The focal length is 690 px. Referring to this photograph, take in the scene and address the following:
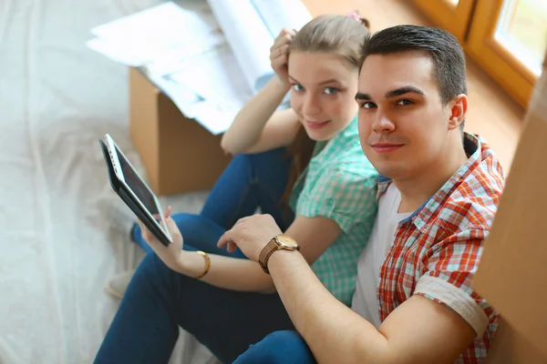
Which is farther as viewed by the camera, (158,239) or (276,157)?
(276,157)

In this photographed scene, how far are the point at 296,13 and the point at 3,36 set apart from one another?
4.38 ft

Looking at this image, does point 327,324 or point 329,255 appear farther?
point 329,255

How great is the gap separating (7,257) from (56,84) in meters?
0.84

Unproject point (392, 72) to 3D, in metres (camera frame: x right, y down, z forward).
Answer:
(0.17, -0.15, 0.97)

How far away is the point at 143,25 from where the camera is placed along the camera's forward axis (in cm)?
194

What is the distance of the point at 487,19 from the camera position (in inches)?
58.7

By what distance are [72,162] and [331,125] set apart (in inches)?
41.8

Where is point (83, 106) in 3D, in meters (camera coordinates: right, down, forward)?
(-0.62, -0.25, 2.28)

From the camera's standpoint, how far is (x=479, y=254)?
0.86m

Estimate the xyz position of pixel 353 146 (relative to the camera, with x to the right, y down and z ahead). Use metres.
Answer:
(0.14, -0.06, 1.22)

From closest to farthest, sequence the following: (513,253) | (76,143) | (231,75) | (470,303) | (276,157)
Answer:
(513,253), (470,303), (276,157), (231,75), (76,143)

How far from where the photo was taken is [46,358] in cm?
147

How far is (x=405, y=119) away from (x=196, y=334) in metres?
0.59

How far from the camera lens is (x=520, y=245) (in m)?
0.65

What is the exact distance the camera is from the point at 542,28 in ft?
4.55

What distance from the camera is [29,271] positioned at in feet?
5.50

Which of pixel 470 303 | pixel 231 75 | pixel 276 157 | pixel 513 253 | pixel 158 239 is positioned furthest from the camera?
pixel 231 75

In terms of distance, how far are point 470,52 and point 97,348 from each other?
106 centimetres

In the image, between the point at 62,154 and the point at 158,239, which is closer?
the point at 158,239

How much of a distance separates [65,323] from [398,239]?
87cm

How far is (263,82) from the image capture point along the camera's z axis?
1.67 meters

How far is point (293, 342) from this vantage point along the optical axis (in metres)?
0.95
